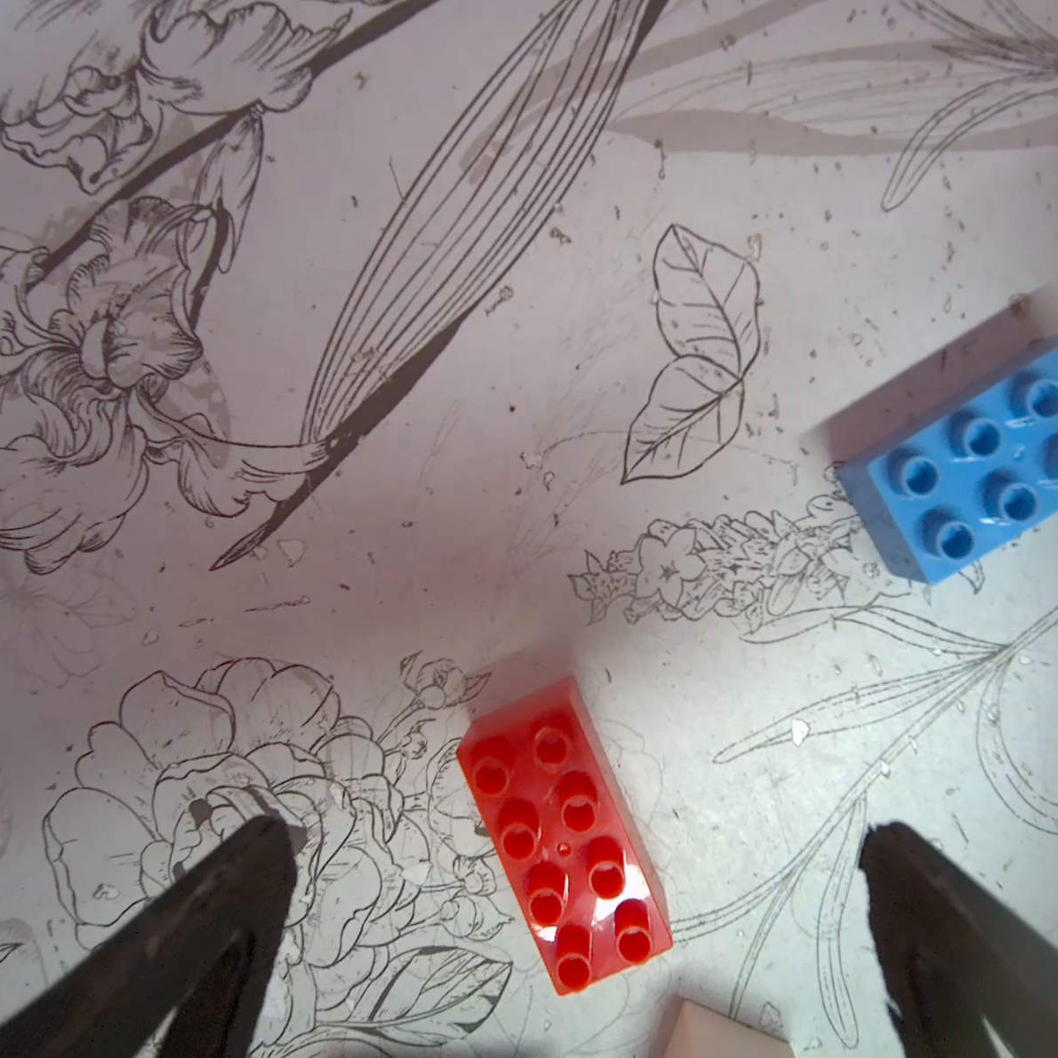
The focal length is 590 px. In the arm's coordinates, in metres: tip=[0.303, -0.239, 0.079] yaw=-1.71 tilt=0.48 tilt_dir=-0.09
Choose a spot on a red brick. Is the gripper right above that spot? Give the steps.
Red brick: pixel (564, 838)
Spot straight below the gripper: (588, 739)
Error right in the picture: about -0.006 m
Error up in the picture: about -0.022 m
Picture right, in the arm's axes = (cos(yaw), sin(yaw)) = (cos(-1.71), sin(-1.71)) = (-0.139, -0.990)
Picture up, in the arm's axes = (-sin(yaw), cos(yaw)) = (0.990, -0.139)
Move = error right * picture right + error up * picture up = -0.006 * (-0.139, -0.990) + (-0.022) * (0.990, -0.139) = (-0.021, 0.009) m
Goal = tip + move = (0.303, -0.239) + (-0.021, 0.009) = (0.282, -0.230) m
Length of the move = sqrt((-0.021)^2 + 0.009^2) = 0.023 m
Lined up (within 0.02 m)? 0.023 >= 0.02, so no
